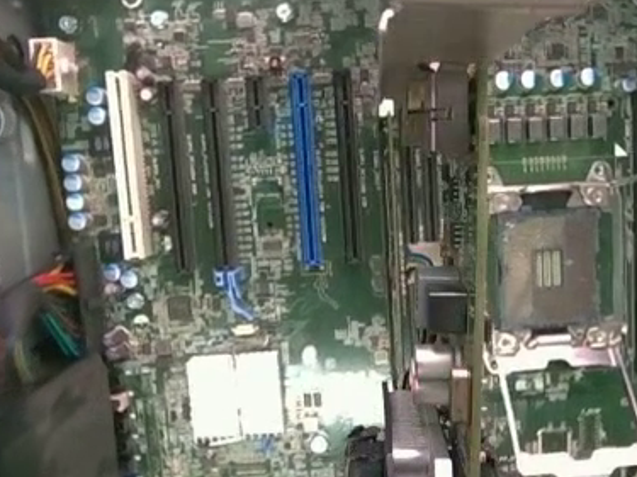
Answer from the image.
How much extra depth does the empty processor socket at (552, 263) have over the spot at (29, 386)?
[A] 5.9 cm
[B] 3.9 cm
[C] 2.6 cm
A

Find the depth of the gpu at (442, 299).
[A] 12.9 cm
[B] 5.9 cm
A

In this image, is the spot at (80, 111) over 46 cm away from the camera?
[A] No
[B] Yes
A

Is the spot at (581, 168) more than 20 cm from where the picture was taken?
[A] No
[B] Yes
B

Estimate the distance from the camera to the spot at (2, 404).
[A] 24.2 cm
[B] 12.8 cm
A

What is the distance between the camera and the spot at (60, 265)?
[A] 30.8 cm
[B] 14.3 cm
A

